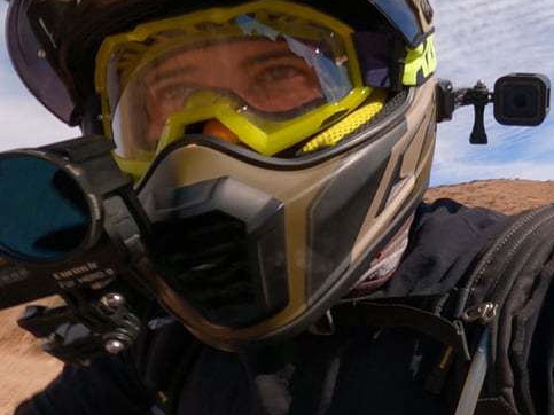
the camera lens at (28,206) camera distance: 579mm
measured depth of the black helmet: 746mm
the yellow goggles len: 174mm
